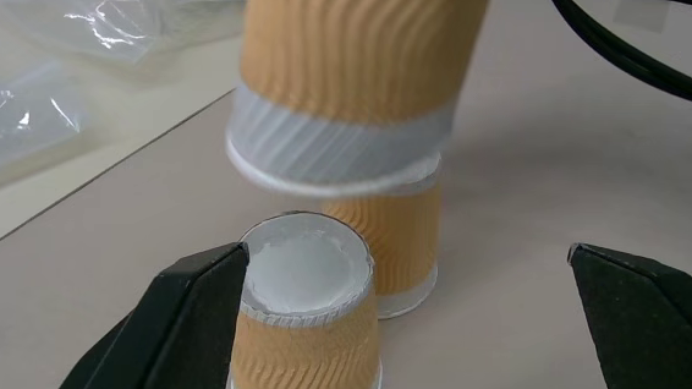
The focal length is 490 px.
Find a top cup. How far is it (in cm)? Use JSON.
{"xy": [363, 22], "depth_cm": 11.5}
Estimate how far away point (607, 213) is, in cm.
31.9
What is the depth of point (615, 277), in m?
0.09
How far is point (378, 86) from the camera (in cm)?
12.6
